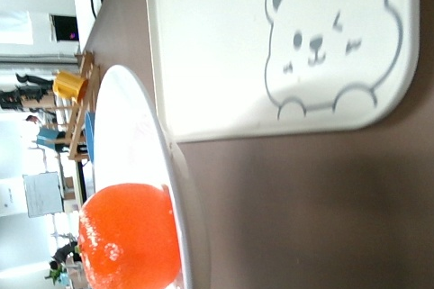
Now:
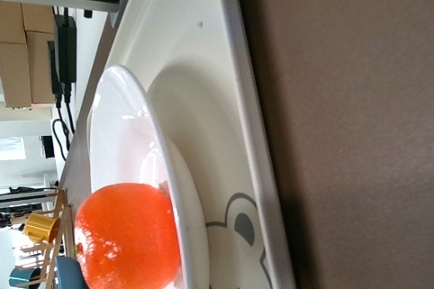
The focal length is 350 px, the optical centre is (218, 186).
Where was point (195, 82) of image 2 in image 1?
out of view
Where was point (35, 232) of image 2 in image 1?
[64, 89]
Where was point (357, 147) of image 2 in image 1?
out of view
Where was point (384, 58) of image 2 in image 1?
out of view
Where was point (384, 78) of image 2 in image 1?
out of view
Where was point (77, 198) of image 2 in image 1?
[113, 49]
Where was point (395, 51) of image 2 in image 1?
out of view
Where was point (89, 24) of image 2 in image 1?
out of view
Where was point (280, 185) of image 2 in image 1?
out of view
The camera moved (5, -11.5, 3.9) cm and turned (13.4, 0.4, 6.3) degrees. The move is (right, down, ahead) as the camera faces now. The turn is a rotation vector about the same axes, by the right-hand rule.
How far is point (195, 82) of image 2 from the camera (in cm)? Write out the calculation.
Match in image 1: out of view, so can't triangulate
Depth by eye ~ 19.2 cm
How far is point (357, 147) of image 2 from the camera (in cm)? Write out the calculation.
Match in image 1: out of view, so can't triangulate
Depth by eye ~ 10.4 cm
